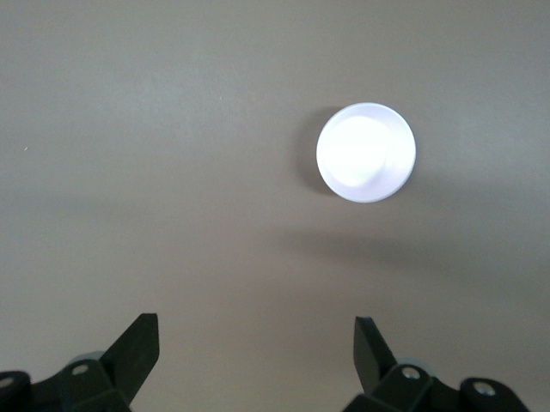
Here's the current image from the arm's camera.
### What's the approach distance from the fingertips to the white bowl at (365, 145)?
28.4 cm.

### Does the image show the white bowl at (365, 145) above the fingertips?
Yes.

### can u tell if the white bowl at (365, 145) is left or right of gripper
Right.

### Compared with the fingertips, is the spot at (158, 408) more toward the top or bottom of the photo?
Bottom.

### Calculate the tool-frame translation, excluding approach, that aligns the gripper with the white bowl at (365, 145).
Right by 12.5 cm and up by 12.2 cm.

